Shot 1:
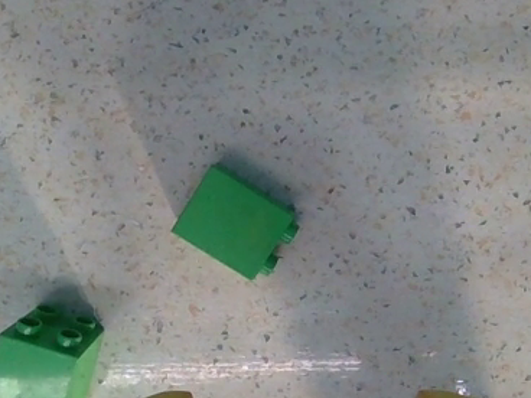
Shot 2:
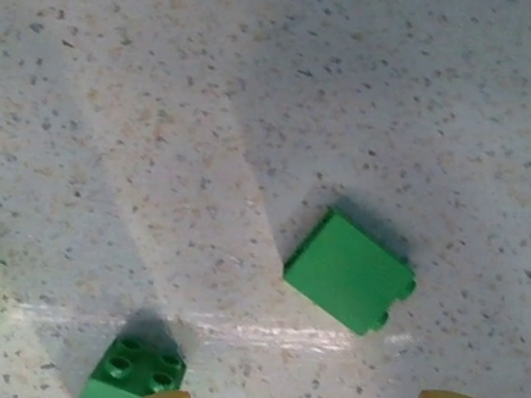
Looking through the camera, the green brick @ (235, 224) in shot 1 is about 223mm away.
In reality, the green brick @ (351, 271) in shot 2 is 41mm wide.
